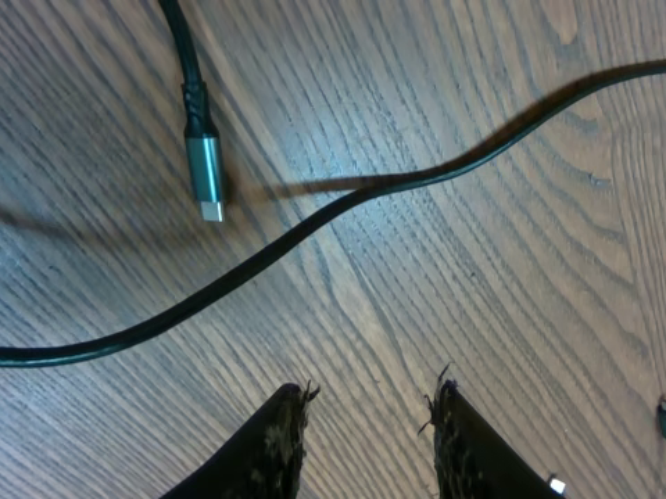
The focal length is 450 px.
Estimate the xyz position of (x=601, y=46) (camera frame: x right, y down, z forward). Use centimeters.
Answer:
(10.8, -8.2, 17.0)

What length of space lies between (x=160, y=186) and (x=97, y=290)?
41mm

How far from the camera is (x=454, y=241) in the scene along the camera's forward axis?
18.5cm

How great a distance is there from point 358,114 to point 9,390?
152 mm

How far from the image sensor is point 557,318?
0.214 metres

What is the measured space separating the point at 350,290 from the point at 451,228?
49mm

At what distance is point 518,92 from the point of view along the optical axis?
169 millimetres

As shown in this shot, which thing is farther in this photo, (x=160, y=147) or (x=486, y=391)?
(x=486, y=391)

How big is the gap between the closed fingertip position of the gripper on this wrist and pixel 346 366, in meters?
0.099

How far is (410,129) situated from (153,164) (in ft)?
0.289

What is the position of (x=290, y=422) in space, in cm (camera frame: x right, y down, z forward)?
(-0.8, 3.1, 8.3)

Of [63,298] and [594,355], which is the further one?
[594,355]

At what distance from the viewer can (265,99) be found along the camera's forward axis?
149 mm

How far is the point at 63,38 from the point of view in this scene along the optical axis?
0.434ft

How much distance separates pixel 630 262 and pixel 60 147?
245 mm

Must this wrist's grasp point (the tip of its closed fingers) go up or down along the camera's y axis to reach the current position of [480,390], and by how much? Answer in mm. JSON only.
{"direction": "down", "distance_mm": 36}

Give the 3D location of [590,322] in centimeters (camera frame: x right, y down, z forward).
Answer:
(13.3, 3.8, 22.1)

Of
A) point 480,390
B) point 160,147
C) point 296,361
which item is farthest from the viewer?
point 480,390

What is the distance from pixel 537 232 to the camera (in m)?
0.193

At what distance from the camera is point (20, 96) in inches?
5.31

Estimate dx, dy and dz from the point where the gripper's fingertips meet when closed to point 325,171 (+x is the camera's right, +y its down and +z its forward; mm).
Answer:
(-11, -62, 67)

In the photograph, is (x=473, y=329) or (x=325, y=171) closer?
(x=325, y=171)

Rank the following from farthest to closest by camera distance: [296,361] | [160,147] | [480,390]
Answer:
1. [480,390]
2. [296,361]
3. [160,147]

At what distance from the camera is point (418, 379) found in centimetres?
20.5

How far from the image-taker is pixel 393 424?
0.210m

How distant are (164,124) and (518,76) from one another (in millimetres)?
128

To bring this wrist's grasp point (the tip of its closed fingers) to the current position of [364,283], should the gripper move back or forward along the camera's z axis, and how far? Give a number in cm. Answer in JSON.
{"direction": "forward", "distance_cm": 8.6}
